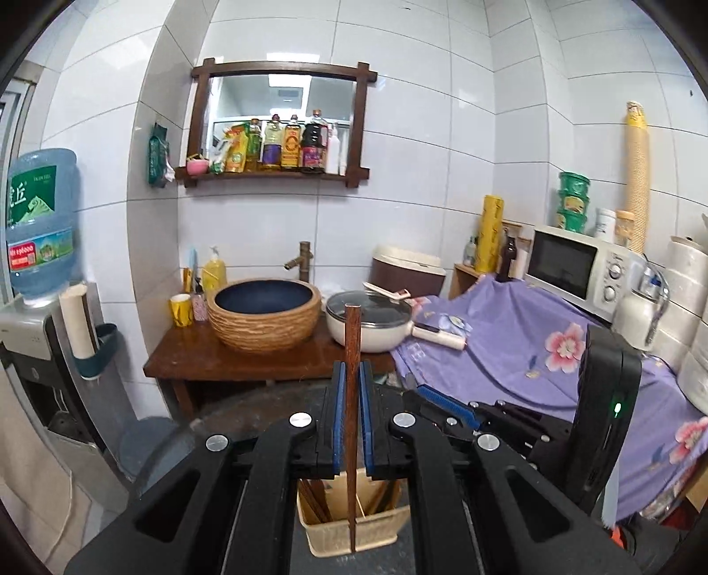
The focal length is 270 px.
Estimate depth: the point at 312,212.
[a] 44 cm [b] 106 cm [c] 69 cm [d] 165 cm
b
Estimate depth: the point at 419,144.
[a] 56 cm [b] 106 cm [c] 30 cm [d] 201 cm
b
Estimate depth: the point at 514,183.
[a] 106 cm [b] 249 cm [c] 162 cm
a
